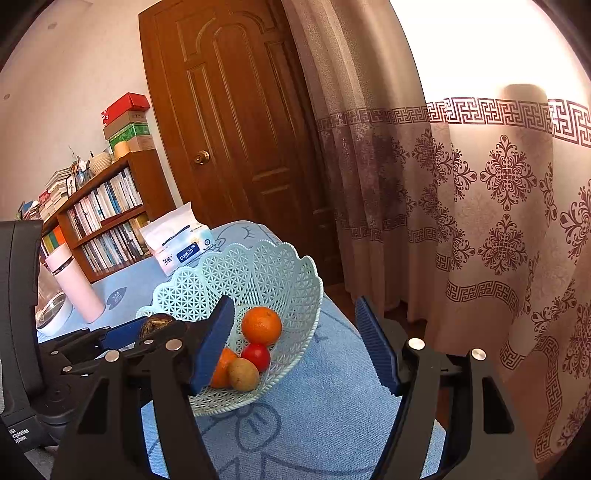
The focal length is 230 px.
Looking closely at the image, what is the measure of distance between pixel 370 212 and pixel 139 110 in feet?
4.029

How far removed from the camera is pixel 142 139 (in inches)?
34.69

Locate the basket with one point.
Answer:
(258, 266)

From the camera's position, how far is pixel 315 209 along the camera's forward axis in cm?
119.6

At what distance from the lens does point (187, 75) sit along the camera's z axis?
0.841m

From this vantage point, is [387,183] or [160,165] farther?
[160,165]

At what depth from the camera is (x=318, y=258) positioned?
1.315m

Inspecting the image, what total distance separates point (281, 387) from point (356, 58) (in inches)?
31.57

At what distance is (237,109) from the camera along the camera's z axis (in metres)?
0.957

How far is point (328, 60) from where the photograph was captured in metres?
0.552

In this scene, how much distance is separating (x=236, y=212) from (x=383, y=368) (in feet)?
3.851

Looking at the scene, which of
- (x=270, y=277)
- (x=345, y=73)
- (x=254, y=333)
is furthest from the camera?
(x=345, y=73)

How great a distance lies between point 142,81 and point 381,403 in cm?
152.9

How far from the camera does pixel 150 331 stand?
146mm

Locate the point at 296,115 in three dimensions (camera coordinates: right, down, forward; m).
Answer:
(0.013, -0.620, 0.992)

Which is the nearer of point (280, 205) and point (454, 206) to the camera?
point (454, 206)

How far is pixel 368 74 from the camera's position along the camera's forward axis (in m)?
0.537

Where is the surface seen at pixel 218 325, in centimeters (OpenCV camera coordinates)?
(-3.5, 3.9, 9.6)
